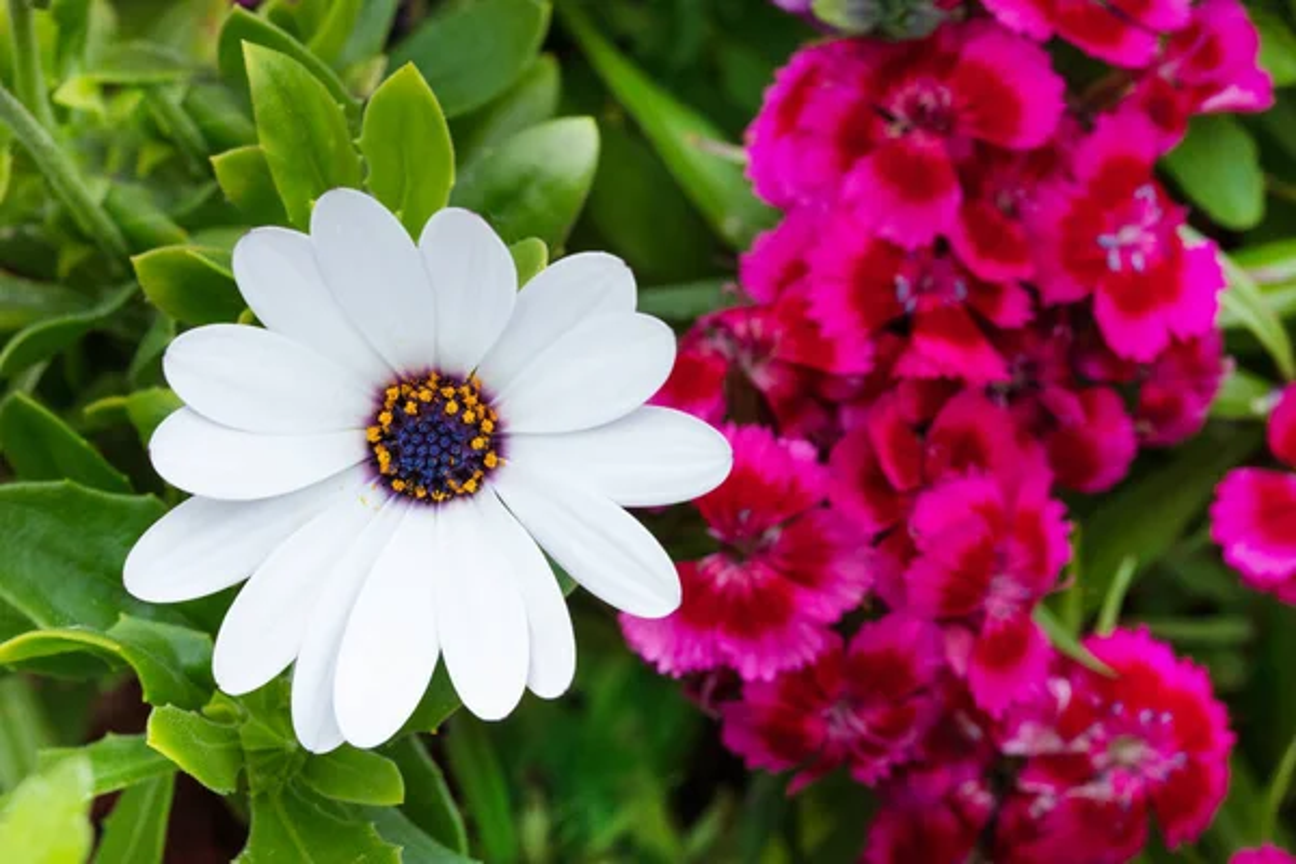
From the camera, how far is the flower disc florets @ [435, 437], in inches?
7.3 in or so.
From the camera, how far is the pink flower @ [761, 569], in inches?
8.4 in or so.
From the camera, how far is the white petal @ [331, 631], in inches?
7.1 in or so.
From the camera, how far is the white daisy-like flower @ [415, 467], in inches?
7.4 in or so.
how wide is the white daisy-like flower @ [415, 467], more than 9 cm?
No.
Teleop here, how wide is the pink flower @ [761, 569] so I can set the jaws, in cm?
About 2.5 cm, judging by the image.
